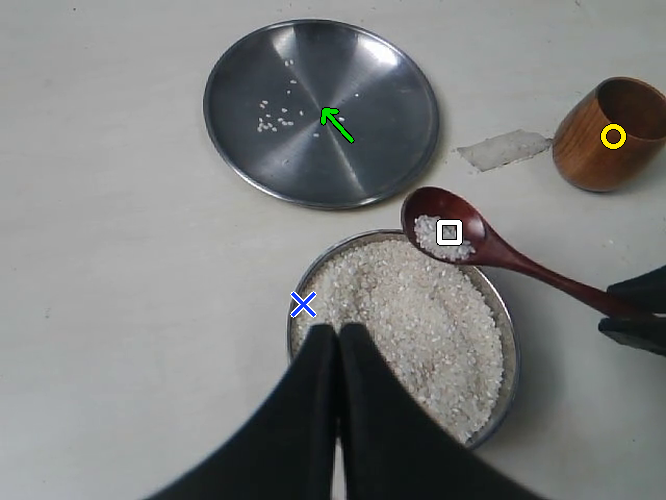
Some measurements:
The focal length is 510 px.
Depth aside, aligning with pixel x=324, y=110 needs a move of 0.8 cm left and 0.9 cm up.
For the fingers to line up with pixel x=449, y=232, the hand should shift 7.3 cm right.
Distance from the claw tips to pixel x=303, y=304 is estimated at 18.7 cm.
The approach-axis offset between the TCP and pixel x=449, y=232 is 20.1 cm.
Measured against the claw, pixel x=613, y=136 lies right.
